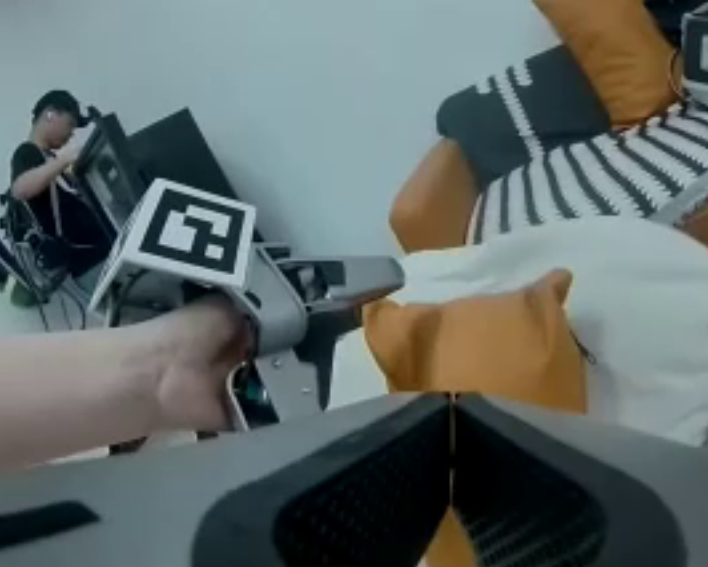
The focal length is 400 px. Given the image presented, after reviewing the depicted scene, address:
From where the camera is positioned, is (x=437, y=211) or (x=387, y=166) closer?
(x=437, y=211)

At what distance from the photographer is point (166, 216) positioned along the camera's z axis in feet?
0.728

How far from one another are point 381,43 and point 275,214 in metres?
0.871

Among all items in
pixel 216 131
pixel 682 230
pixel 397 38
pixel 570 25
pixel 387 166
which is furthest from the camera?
pixel 216 131

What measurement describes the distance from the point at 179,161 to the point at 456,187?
0.836 metres

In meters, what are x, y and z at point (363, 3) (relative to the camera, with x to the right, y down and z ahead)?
(-0.009, -0.949, 1.183)

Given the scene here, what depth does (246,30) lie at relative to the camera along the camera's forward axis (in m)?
1.385

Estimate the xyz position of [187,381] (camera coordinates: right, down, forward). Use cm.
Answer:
(-9.0, 5.4, 22.1)

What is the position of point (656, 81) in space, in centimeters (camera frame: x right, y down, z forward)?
(74.6, -49.1, 73.1)

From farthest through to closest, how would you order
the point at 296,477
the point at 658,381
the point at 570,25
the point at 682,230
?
the point at 570,25 → the point at 682,230 → the point at 658,381 → the point at 296,477

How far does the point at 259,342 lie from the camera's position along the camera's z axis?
223 millimetres

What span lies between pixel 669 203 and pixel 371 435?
0.775m

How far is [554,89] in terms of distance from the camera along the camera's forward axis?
101.6 centimetres

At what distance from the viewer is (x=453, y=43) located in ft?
3.766

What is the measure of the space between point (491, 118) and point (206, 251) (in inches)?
46.12

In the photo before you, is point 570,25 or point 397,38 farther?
point 397,38

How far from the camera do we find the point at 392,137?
55.49 inches

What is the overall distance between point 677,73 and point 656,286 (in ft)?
2.698

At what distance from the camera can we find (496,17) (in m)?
1.048

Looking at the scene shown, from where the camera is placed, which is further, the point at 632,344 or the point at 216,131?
the point at 216,131

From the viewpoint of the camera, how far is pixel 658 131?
712mm

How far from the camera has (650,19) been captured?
695 millimetres

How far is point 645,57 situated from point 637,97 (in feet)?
0.364
